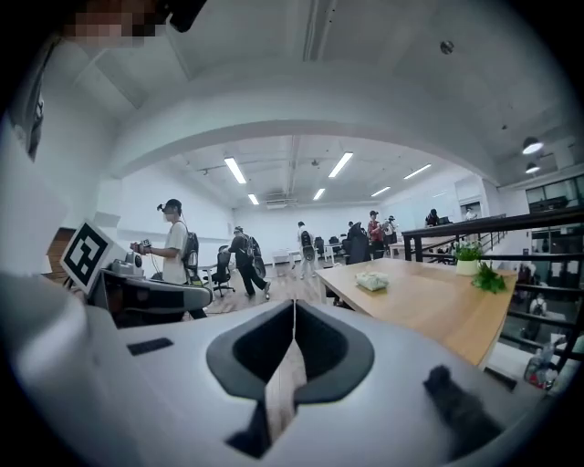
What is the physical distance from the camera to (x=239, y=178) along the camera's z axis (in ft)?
11.034

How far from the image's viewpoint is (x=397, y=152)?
3675 millimetres

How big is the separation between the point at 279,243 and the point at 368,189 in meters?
4.729

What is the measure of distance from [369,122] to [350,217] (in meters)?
5.063

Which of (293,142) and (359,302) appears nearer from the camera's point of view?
(359,302)

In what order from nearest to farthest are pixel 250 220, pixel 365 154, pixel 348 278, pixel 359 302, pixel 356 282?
pixel 359 302, pixel 356 282, pixel 348 278, pixel 365 154, pixel 250 220

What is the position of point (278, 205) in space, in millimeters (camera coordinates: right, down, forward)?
(-725, -1139, 5743)

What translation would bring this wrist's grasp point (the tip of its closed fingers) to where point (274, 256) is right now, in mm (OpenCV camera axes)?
(-903, 968, 5587)

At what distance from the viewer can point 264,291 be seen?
298.4 cm

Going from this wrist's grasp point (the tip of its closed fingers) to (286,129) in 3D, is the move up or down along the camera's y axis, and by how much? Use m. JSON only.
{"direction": "up", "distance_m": 1.102}

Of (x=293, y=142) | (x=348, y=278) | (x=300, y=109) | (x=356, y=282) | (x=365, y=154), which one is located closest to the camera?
(x=356, y=282)

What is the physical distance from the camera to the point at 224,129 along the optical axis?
106.3 cm

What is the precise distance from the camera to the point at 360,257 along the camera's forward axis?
150.3cm

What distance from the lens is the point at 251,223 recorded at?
5745 millimetres

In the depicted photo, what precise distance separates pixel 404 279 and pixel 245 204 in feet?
19.742

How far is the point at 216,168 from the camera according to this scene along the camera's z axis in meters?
3.154

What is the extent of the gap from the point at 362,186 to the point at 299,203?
3074 millimetres

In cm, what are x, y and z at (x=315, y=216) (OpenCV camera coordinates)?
(83.6, -68.6, 587.4)

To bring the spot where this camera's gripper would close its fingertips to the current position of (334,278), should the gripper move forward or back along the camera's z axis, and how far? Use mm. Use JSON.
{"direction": "forward", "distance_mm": 832}

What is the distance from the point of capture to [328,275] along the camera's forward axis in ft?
3.359

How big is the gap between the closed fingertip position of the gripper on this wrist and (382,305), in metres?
0.552

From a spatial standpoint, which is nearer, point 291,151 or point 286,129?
point 286,129

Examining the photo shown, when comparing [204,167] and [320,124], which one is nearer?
[320,124]

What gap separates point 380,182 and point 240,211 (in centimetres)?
651.2

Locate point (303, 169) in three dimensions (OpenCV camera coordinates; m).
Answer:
(0.262, -2.212, 4.551)

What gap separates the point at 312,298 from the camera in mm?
2347

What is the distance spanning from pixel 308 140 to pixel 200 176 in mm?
3216
